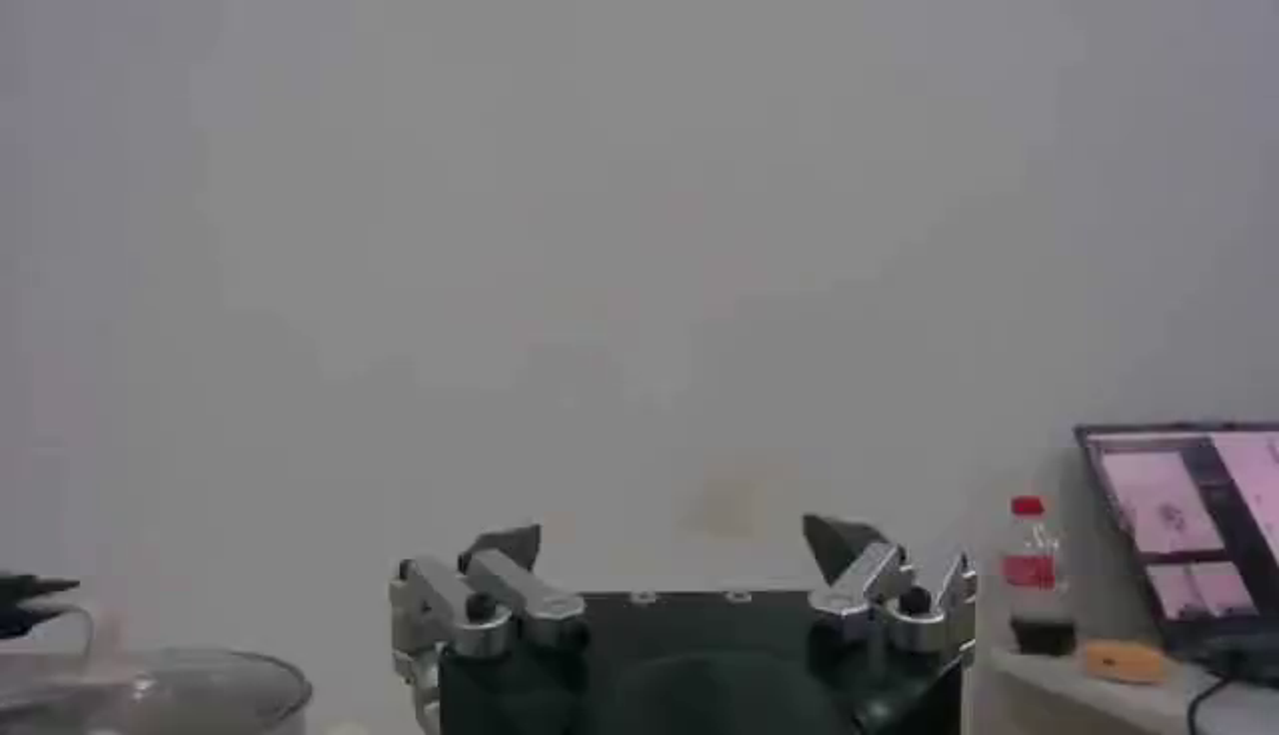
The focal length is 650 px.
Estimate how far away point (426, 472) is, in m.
0.709
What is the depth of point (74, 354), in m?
0.638
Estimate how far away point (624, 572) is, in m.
0.745
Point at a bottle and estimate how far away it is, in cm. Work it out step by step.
Position in the image: (1042, 622)
Edge pixels: (1022, 496), (1047, 653)
Span in pixels = √((1047 - 1022)² + (653 - 496)²) = 159 px
Real span ≈ 17.1 cm
Depth = focal length × real span / span in pixels = 650 × 17.1 / 159 = 69.9 cm
